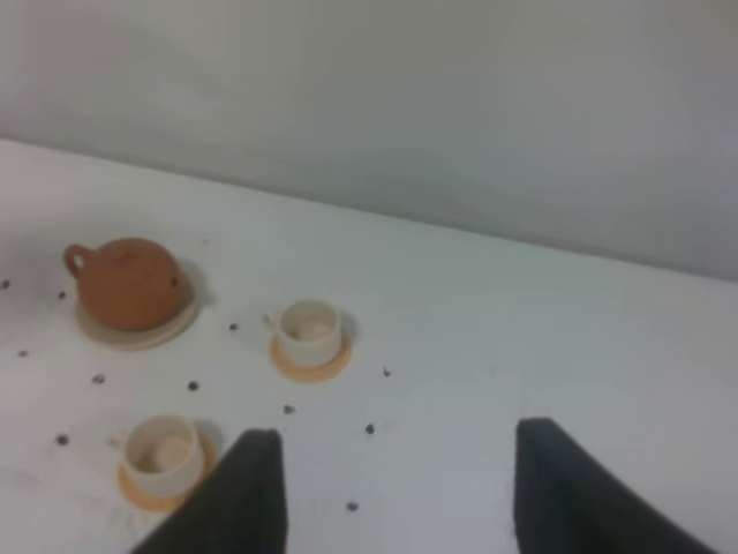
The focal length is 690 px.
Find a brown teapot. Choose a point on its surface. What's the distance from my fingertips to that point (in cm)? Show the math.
Where the fingertips would meet: pixel (393, 460), depth ~ 12.0 cm
Brown teapot: pixel (132, 285), depth ~ 59.8 cm
Ahead = object depth - fingertip depth = 59.8 - 12.0 = 47.8 cm
Right of the fingertips ~ -20.5 cm
Down from the fingertips ~ -2.7 cm
Straight-line distance = sqrt(ahead**2 + right**2 + down**2) = sqrt(47.8**2 + (-20.5)**2 + (-2.7)**2) = 52.1 cm
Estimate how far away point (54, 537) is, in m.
0.50
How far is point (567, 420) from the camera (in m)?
0.57
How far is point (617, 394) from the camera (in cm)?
59.3
